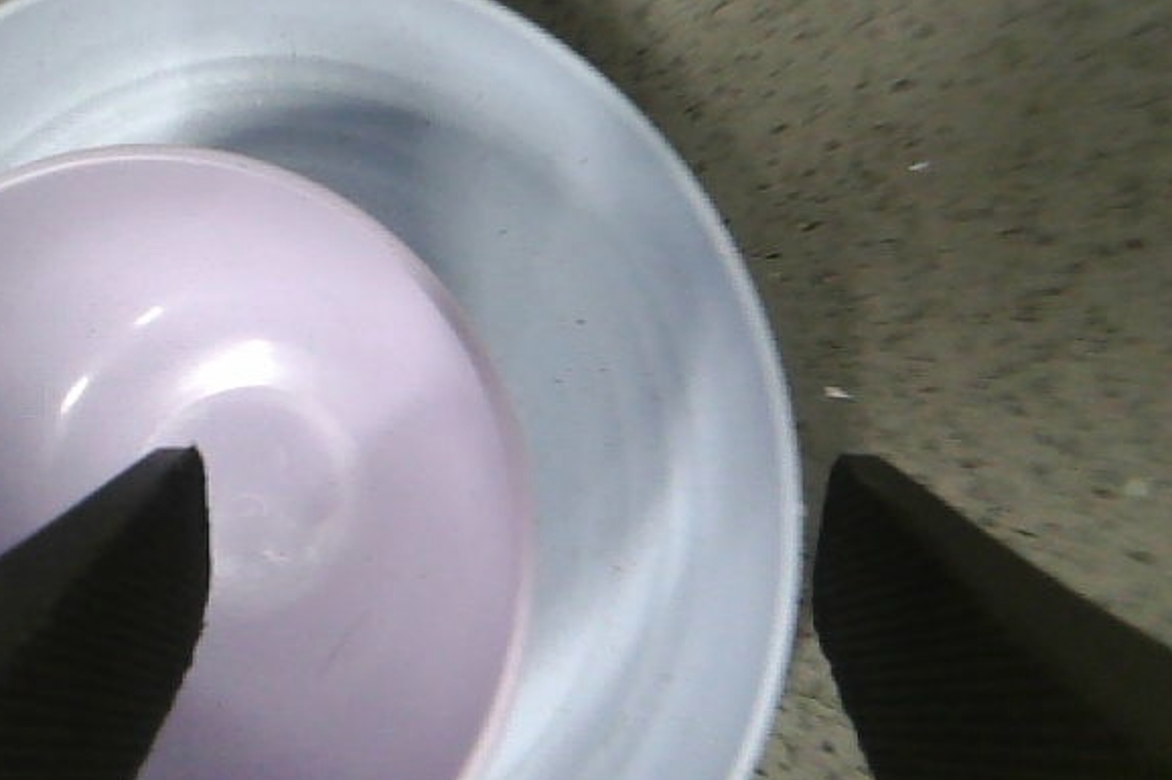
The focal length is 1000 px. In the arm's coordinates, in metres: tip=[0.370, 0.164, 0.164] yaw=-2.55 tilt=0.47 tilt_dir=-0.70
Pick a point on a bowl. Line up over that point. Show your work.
Bowl: pixel (102, 306)
Where the gripper would land: (573, 456)
Offset right in the picture ≈ -0.102 m
Offset up in the picture ≈ 0.030 m
Picture right, in the arm's axes = (cos(yaw), sin(yaw)) = (cos(-2.55), sin(-2.55)) = (-0.830, -0.558)
Picture up, in the arm's axes = (-sin(yaw), cos(yaw)) = (0.558, -0.830)
Move = offset right × picture right + offset up × picture up = -0.102 × (-0.830, -0.558) + 0.030 × (0.558, -0.830) = (0.101, 0.032) m
New position = tip + move = (0.370, 0.164) + (0.101, 0.032) = (0.471, 0.196) m
Length of the move = √(0.101² + 0.032²) = 0.106 m
Lined up to begin with (within 0.02 m)? 0.106 ≥ 0.02, so no
